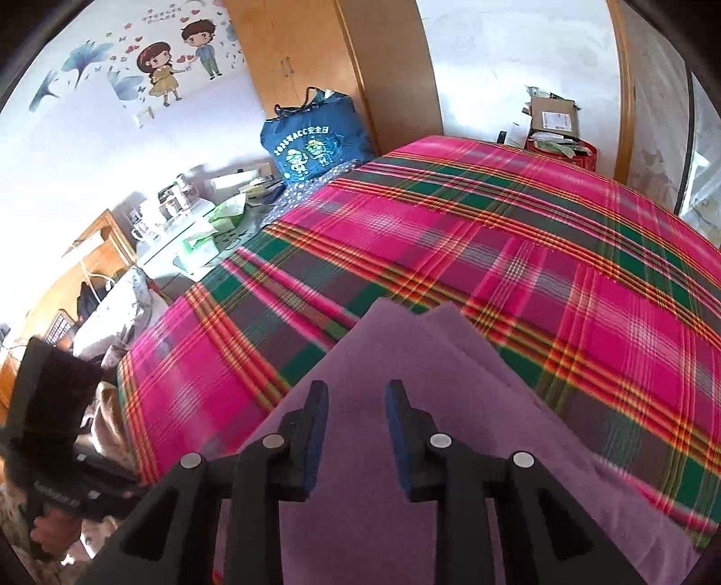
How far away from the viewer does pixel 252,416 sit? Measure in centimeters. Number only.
18.7

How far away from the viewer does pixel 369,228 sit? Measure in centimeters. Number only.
30.1

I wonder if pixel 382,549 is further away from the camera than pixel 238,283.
no

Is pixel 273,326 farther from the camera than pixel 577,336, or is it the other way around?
pixel 273,326

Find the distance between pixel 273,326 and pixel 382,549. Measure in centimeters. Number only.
19.7

